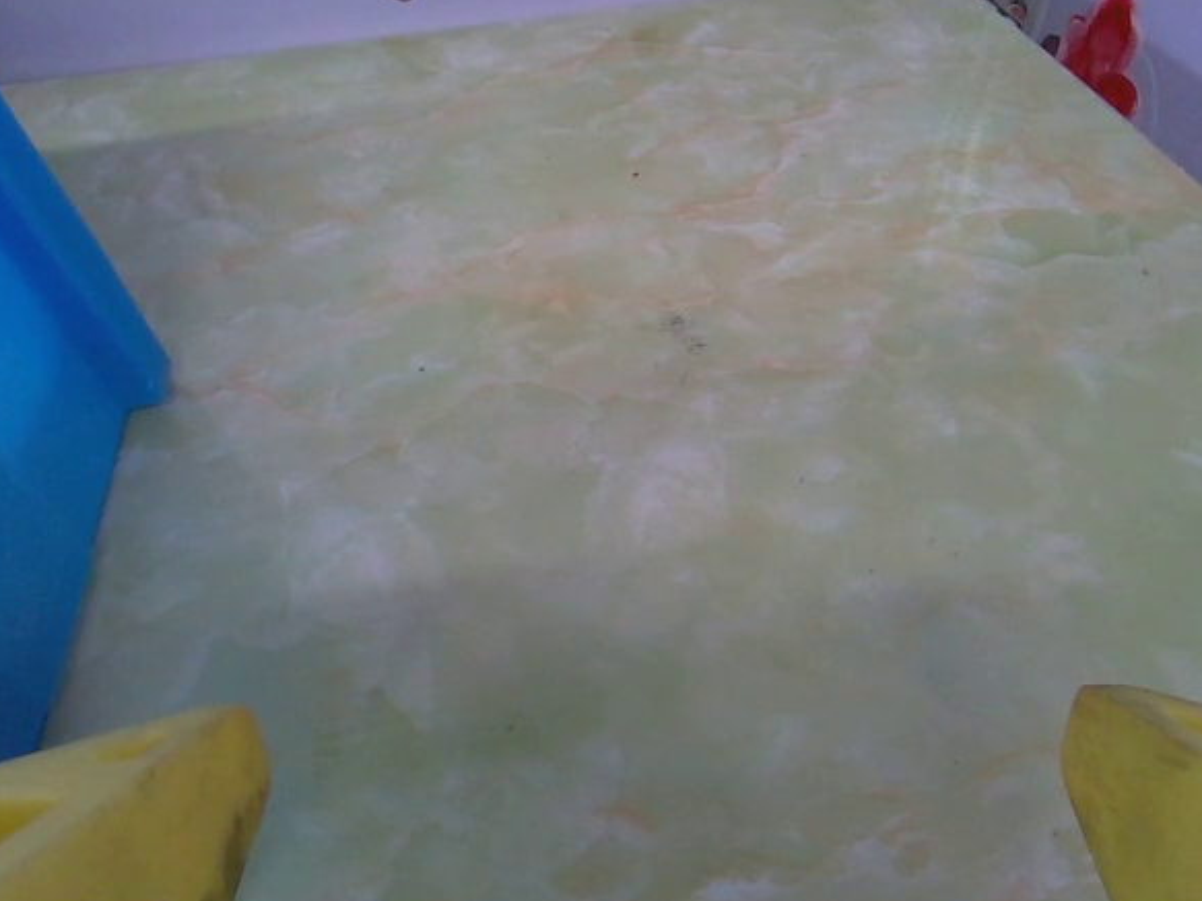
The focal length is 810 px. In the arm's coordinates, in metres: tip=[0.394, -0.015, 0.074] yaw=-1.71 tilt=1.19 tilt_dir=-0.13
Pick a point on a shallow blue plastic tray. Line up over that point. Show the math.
Shallow blue plastic tray: pixel (75, 359)
Where the gripper would land: (673, 878)
Gap right in the picture: about -0.141 m
Gap up in the picture: about 0.107 m
Picture right, in the arm's axes = (cos(yaw), sin(yaw)) = (cos(-1.71), sin(-1.71)) = (-0.139, -0.990)
Picture up, in the arm's axes = (-sin(yaw), cos(yaw)) = (0.990, -0.139)
Move = gap right * picture right + gap up * picture up = -0.141 * (-0.139, -0.990) + 0.107 * (0.990, -0.139) = (0.126, 0.125) m
Target = tip + move = (0.394, -0.015) + (0.126, 0.125) = (0.520, 0.110) m
Length of the move = sqrt(0.126^2 + 0.125^2) = 0.177 m
Lined up before moving (within 0.02 m)? 0.177 >= 0.02, so no
